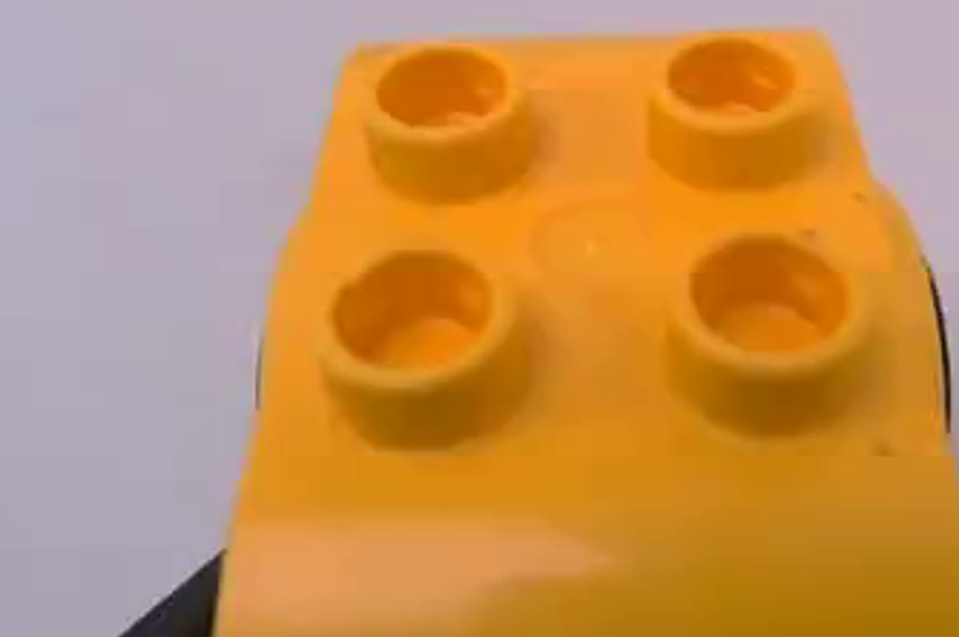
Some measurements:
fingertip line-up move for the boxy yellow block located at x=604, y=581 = Left: 0.2 centimeters, up: 3.6 centimeters
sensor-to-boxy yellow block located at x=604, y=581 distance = 4.9 centimeters
